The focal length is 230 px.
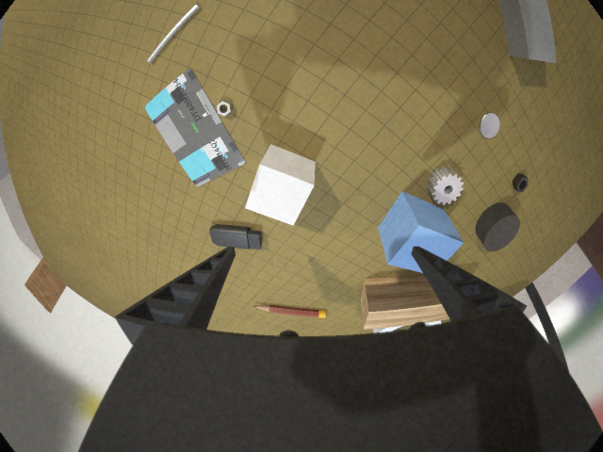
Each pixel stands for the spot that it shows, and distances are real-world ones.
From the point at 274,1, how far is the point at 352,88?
7.8 cm

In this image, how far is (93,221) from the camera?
0.226 metres

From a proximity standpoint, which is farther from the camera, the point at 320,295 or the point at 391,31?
the point at 320,295

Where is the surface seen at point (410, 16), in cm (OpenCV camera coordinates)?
(6.8, -13.1, 8.7)

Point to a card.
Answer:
[194,130]

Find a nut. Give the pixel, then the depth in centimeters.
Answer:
[220, 107], 13.7 centimeters

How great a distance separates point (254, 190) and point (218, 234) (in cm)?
8.5

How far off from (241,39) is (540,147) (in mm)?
271

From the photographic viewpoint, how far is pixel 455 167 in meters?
0.152

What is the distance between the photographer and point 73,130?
5.48 inches

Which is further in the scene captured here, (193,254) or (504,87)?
(193,254)

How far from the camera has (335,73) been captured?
0.121 metres

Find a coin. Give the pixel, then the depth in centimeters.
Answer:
(489, 125), 12.2 centimeters

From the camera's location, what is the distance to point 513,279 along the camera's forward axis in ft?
0.811

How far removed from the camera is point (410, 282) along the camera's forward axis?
23.5cm

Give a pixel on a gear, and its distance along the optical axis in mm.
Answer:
[442, 181], 148 mm

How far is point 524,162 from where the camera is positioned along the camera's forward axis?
13.5 centimetres

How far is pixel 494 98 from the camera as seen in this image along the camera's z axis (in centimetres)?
10.9

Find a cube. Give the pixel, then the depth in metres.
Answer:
(282, 185), 0.138 metres

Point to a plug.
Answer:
[236, 236]

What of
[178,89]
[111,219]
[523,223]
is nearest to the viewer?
[178,89]

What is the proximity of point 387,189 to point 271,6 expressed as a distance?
0.160m

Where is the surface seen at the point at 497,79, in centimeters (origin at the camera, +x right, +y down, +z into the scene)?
(14.6, -11.0, 9.9)
